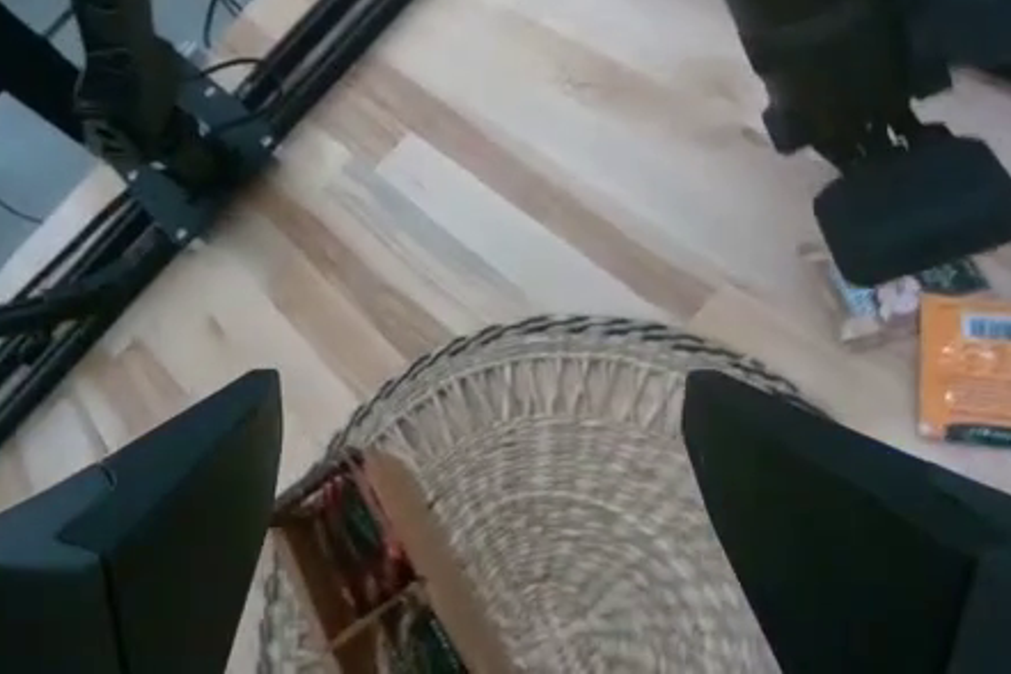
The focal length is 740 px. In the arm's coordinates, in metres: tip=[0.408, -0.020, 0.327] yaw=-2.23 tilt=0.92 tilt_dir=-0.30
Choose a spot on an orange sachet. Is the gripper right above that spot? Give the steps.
Orange sachet: pixel (1002, 379)
Spot straight below the gripper: (704, 582)
Gap right in the image ≈ 0.154 m
Gap up in the image ≈ 0.088 m
Image right, in the arm's axes = (cos(yaw), sin(yaw)) = (cos(-2.23), sin(-2.23)) = (-0.612, -0.790)
Image up, in the arm's axes = (-sin(yaw), cos(yaw)) = (0.790, -0.612)
Move = gap right · image right + gap up · image up = 0.154 · (-0.612, -0.790) + 0.088 · (0.790, -0.612) = (-0.025, -0.176) m
New position = tip + move = (0.408, -0.020) + (-0.025, -0.176) = (0.383, -0.196) m
Length of the move = √((-0.025)² + (-0.176)²) = 0.178 m
Lined up (within 0.02 m)? 0.178 ≥ 0.02, so no
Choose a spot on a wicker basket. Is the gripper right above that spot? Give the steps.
Wicker basket: pixel (530, 418)
Spot straight below the gripper: (704, 582)
Gap right in the image ≈ -0.087 m
Gap up in the image ≈ 0.097 m
Image right, in the arm's axes = (cos(yaw), sin(yaw)) = (cos(-2.23), sin(-2.23)) = (-0.612, -0.790)
Image up, in the arm's axes = (-sin(yaw), cos(yaw)) = (0.790, -0.612)
Move = gap right · image right + gap up · image up = -0.087 · (-0.612, -0.790) + 0.097 · (0.790, -0.612) = (0.130, 0.009) m
New position = tip + move = (0.408, -0.020) + (0.130, 0.009) = (0.538, -0.011) m
Length of the move = √(0.130² + 0.009²) = 0.130 m
Lined up (within 0.02 m)? 0.130 ≥ 0.02, so no
